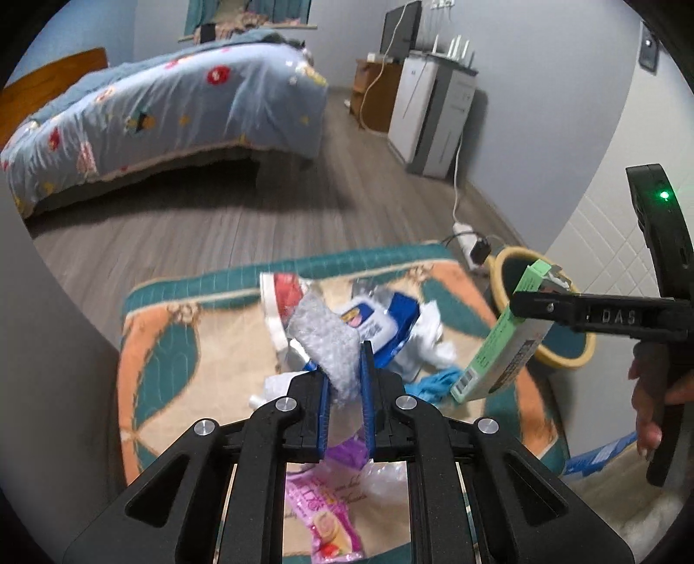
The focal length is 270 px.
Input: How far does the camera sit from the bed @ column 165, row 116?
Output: 58.6 cm.
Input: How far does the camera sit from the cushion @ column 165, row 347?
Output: 25.7 cm.
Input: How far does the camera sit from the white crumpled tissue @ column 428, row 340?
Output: 29.3 cm.
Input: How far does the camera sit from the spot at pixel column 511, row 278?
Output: 47.1 cm.
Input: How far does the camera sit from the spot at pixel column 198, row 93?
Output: 57.3 cm.
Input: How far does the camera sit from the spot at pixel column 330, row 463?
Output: 20.9 cm.
